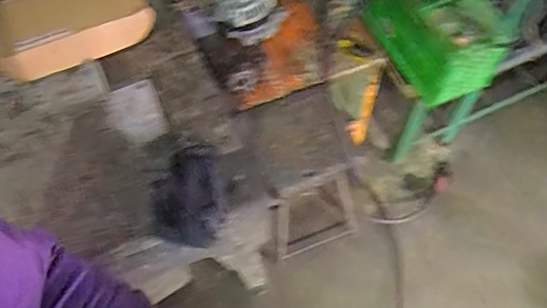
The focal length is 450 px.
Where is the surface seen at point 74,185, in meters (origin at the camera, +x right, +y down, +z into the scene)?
(-0.422, 0.066, 0.963)

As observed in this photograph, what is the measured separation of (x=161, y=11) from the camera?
1.127m

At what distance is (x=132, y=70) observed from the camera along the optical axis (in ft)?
3.580

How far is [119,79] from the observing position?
107.9 centimetres

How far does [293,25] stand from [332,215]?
58.3 centimetres

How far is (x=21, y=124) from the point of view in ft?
3.292

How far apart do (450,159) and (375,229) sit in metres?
0.401

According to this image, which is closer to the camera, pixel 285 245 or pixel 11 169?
pixel 11 169

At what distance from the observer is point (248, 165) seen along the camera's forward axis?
0.987 metres

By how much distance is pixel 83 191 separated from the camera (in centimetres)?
95.7

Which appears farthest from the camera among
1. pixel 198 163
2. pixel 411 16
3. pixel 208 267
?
pixel 208 267

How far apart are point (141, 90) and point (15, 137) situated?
291mm

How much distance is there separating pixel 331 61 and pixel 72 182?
695mm

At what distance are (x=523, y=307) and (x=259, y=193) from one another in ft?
2.959

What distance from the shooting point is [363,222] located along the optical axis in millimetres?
1383

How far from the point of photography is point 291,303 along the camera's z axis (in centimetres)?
132.4

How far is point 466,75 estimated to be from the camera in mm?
1107

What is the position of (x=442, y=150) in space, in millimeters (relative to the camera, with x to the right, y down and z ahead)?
(576, -12, 1547)

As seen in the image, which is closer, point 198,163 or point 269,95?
point 198,163

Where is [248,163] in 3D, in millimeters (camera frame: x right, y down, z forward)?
(-55, 20, 991)

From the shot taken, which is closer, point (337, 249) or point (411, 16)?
point (411, 16)

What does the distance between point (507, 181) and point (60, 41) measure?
1400 millimetres

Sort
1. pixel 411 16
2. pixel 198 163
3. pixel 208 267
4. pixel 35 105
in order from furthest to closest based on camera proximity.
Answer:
1. pixel 208 267
2. pixel 411 16
3. pixel 35 105
4. pixel 198 163
